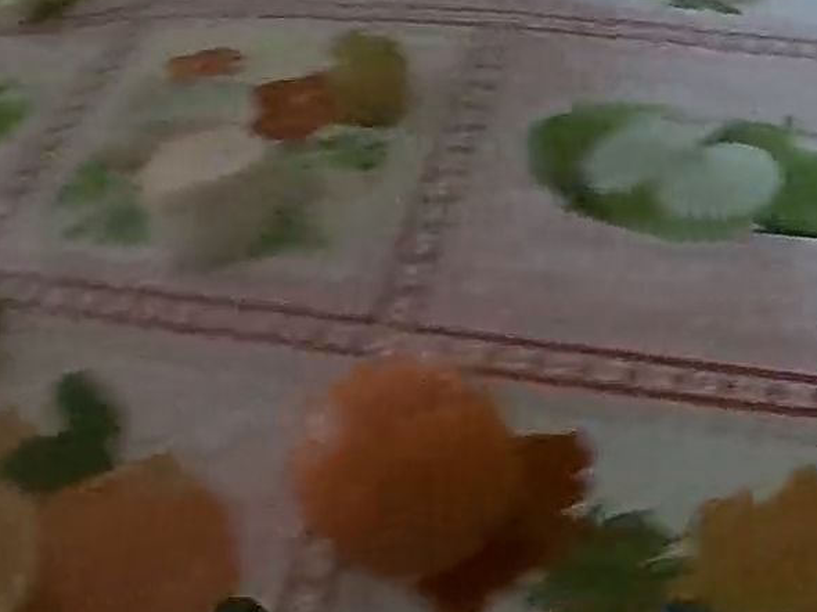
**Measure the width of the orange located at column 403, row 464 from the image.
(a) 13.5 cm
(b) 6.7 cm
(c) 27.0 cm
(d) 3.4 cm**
d

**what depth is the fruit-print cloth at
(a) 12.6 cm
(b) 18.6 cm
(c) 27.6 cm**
b

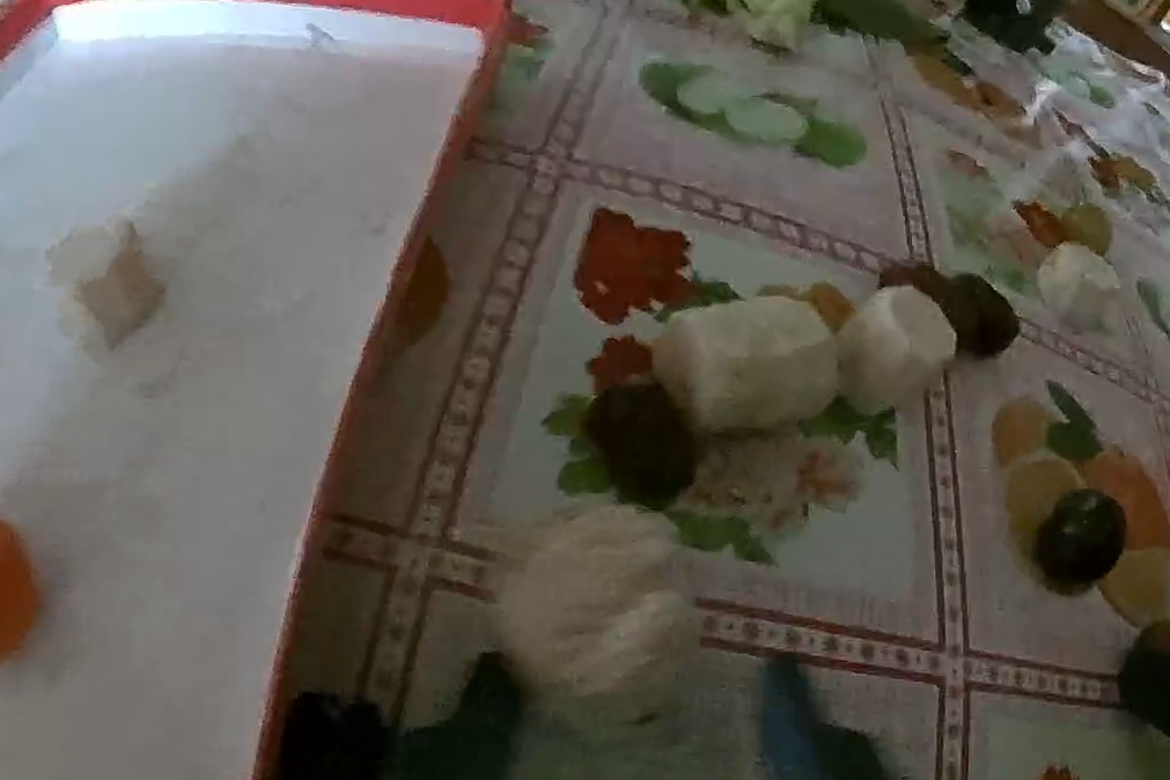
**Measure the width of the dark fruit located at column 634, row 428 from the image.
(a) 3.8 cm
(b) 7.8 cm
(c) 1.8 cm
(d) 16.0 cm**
c

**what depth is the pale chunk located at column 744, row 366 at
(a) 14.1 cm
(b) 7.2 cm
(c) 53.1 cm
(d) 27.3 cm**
a

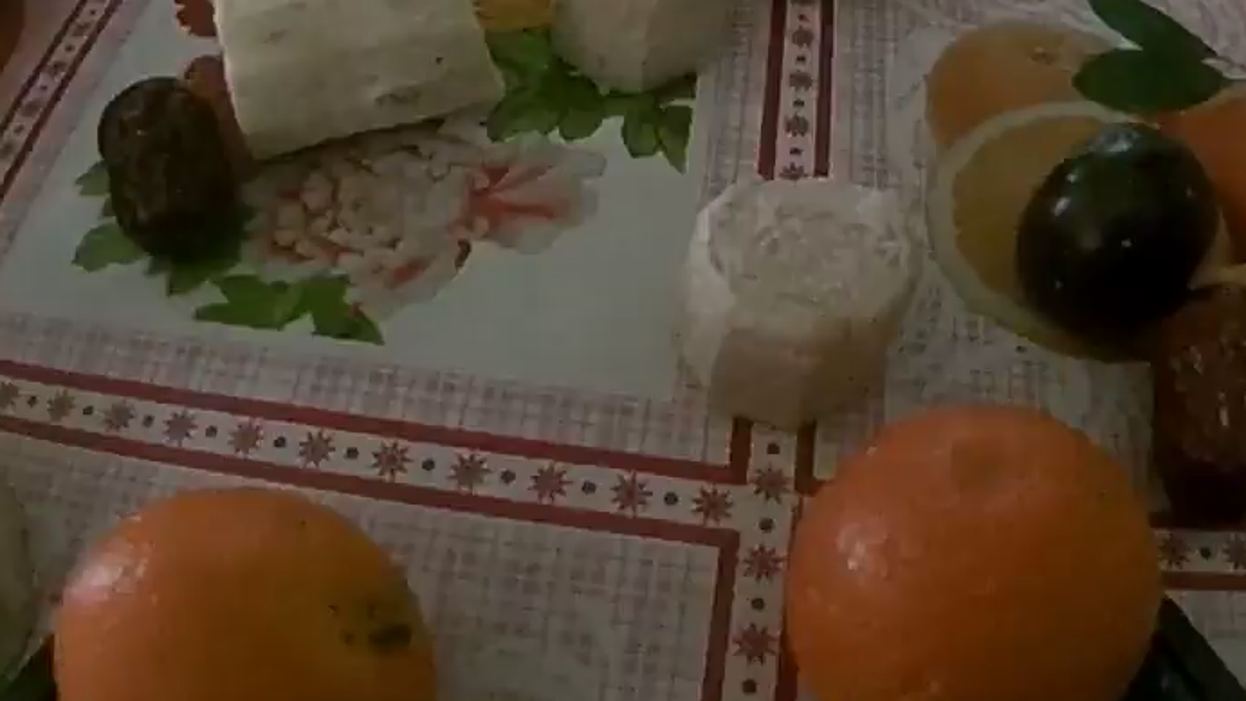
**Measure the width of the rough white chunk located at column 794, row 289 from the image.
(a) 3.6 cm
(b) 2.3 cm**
b

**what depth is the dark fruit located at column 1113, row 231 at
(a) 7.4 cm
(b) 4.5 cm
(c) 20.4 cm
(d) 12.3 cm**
d

